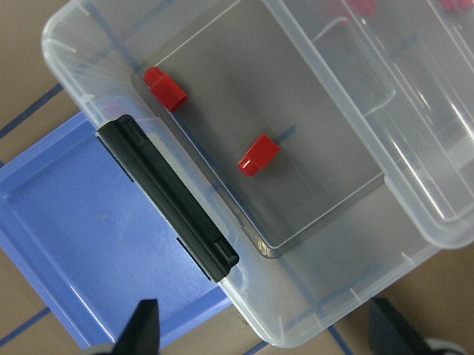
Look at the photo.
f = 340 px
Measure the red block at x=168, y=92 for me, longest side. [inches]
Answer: 2.4 inches
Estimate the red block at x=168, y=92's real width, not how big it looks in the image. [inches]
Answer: 1.2 inches
